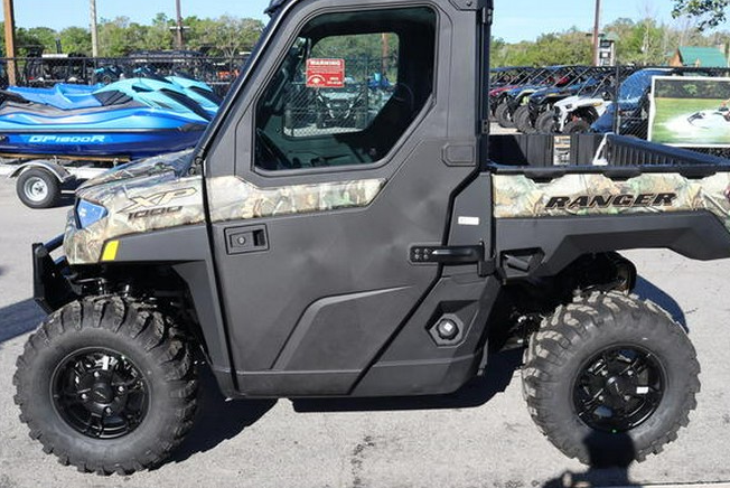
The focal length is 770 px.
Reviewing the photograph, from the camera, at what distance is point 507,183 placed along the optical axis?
3406mm

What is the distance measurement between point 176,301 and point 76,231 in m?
0.65

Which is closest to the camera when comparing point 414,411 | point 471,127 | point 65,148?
point 471,127

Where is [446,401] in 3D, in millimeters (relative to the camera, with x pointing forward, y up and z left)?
(4452, -900, -466)

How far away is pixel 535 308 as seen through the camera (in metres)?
4.13

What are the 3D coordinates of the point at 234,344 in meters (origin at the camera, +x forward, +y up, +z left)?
(3.40, -0.44, 0.57)

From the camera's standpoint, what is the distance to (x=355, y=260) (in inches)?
130

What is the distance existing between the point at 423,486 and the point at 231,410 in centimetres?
129

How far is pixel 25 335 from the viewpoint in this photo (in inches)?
217

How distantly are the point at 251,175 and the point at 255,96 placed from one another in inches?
12.9

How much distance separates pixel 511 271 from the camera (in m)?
3.51

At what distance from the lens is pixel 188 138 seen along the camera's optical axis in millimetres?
10834

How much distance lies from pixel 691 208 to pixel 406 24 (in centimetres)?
157

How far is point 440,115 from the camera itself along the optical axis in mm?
3215

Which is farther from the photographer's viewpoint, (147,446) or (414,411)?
(414,411)

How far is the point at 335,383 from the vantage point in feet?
11.3

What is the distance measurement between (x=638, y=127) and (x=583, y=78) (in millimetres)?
6786

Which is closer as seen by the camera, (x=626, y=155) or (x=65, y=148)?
(x=626, y=155)

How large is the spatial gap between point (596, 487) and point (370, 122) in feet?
6.38

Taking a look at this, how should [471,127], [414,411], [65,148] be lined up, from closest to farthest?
[471,127], [414,411], [65,148]

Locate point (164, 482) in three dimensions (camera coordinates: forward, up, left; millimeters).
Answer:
(3607, -1099, 924)

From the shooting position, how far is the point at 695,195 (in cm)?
357
